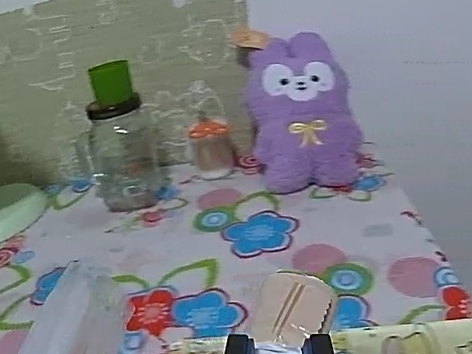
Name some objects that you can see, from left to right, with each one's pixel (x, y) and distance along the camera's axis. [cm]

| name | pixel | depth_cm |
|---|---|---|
| glass jar | [119, 150] | 59.1 |
| small orange-lidded jar | [212, 149] | 66.7 |
| purple plush toy | [295, 93] | 61.1 |

